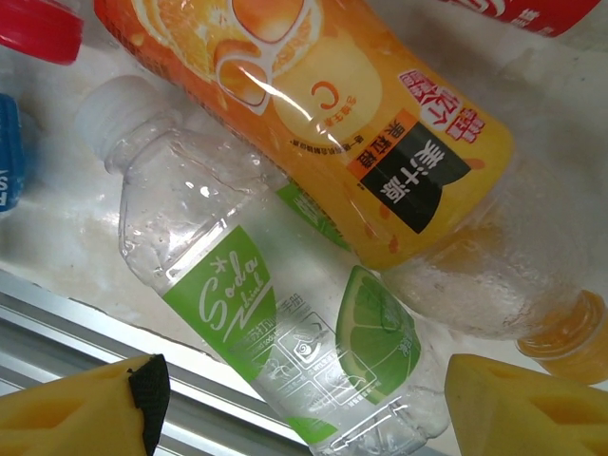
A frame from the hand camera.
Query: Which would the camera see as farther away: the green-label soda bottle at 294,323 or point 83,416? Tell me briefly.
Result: The green-label soda bottle at 294,323 is the farther one.
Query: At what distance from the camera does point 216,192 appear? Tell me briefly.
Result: I'd estimate 11.5cm.
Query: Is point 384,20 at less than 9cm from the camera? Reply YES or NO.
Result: NO
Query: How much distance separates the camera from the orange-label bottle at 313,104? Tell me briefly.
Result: Depth: 9.9cm.
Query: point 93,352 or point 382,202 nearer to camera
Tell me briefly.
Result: point 382,202
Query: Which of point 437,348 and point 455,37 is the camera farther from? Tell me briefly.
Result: Point 437,348 sits farther back.
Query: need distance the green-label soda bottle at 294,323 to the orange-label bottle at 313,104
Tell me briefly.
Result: Best guess: 6.3cm.
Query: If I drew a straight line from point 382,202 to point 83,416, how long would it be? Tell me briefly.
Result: The distance is about 8.1cm.
